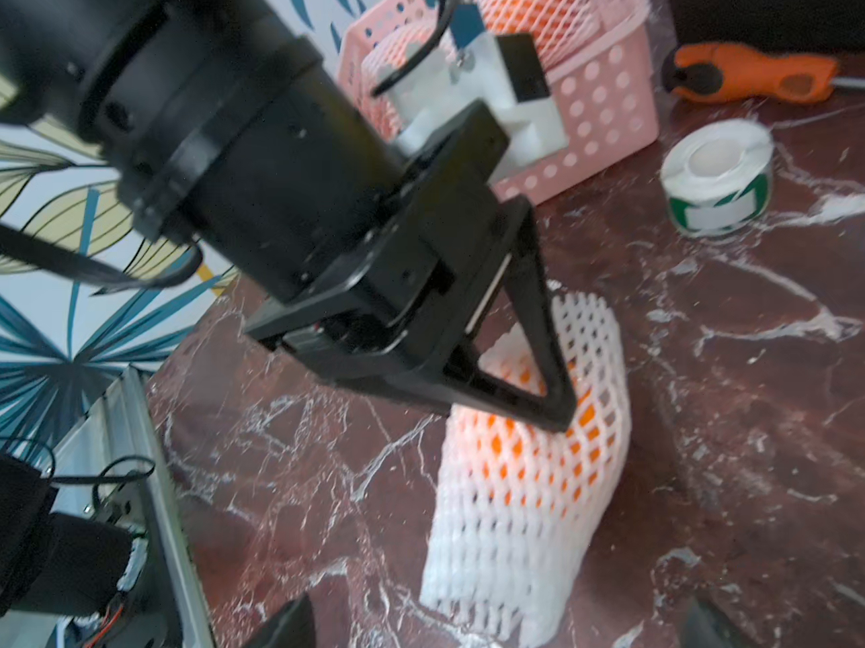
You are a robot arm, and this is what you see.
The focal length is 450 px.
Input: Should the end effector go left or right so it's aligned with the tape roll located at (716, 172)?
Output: The answer is right.
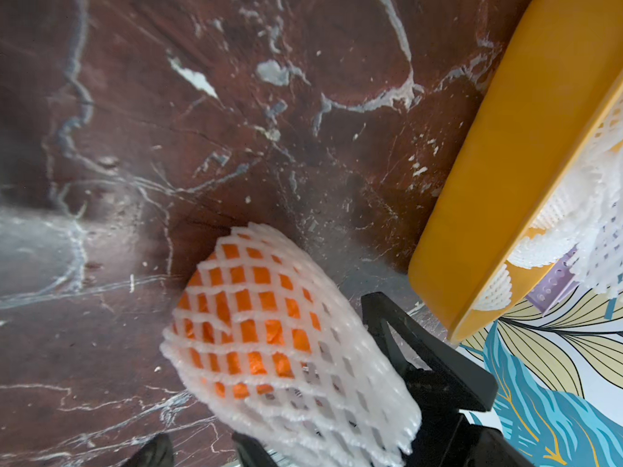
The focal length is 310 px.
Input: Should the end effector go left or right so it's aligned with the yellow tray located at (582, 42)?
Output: The answer is right.
